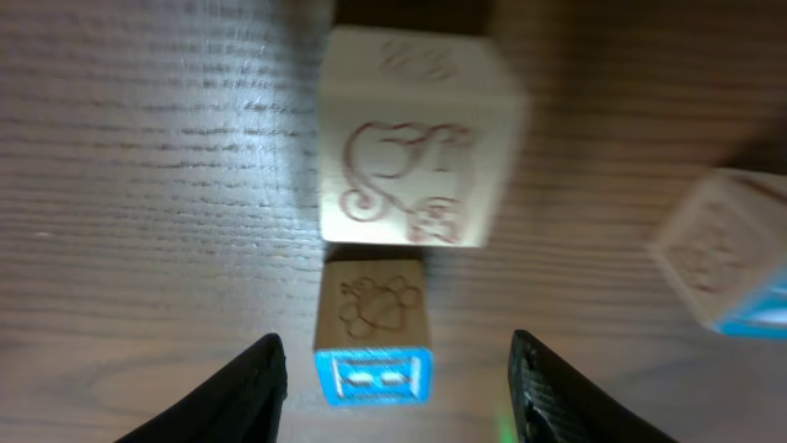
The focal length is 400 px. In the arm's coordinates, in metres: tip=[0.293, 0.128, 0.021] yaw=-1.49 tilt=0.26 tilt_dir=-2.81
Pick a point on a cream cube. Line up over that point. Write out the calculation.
Cream cube: at (719, 245)
Going straight down, the gripper lands at: (386, 323)
Gap right in the image ≈ 0.082 m
Gap up in the image ≈ 0.021 m
Image right, in the arm's axes = (cos(yaw), sin(yaw)) = (cos(-1.49), sin(-1.49)) = (0.081, -0.997)
Image up, in the arm's axes = (-sin(yaw), cos(yaw)) = (0.997, 0.081)
Move = gap right · image right + gap up · image up = 0.082 · (0.081, -0.997) + 0.021 · (0.997, 0.081) = (0.028, -0.080) m
New position = tip + move = (0.293, 0.128) + (0.028, -0.080) = (0.321, 0.048) m
Distance to move = √(0.028² + (-0.080)²) = 0.085 m
Lined up before moving (within 0.02 m)? 0.085 ≥ 0.02, so no
